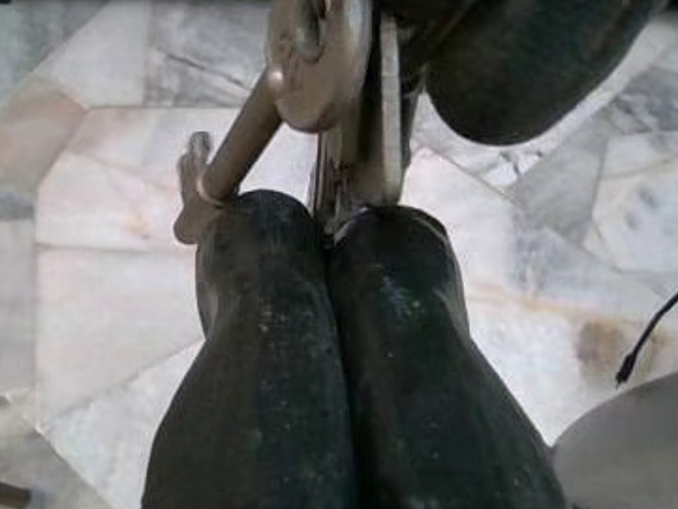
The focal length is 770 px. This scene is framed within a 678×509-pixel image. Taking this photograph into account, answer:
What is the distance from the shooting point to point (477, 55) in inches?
2.77

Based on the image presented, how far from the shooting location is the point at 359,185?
0.083 metres

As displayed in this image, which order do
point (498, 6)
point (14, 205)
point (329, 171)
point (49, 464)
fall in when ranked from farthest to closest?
point (14, 205)
point (49, 464)
point (329, 171)
point (498, 6)

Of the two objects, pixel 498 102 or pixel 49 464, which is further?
pixel 49 464

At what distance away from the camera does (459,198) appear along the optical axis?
1035 mm

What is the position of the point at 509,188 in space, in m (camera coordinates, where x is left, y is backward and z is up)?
(-0.229, -1.056, 0.089)

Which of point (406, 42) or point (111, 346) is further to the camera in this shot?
point (111, 346)

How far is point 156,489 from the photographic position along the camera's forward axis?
0.061m

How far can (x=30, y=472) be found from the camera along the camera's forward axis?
2.645 ft

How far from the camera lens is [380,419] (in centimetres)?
6.2

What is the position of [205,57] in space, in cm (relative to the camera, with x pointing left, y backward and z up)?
(19.6, -108.9, 28.7)

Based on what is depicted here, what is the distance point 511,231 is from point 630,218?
16.9 cm

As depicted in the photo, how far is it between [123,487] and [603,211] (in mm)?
709

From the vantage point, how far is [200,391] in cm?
6.4

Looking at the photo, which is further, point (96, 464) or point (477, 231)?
point (477, 231)

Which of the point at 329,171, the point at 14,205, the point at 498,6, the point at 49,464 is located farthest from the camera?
the point at 14,205

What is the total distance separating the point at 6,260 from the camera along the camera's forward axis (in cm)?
91.2

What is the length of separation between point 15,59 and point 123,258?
36.8 centimetres

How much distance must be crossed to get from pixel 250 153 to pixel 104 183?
0.928 m

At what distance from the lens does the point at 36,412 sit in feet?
2.741

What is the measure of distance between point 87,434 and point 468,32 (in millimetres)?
846

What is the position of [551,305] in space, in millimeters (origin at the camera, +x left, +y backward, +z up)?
(-262, -980, -64)

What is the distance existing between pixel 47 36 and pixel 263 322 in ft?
3.733
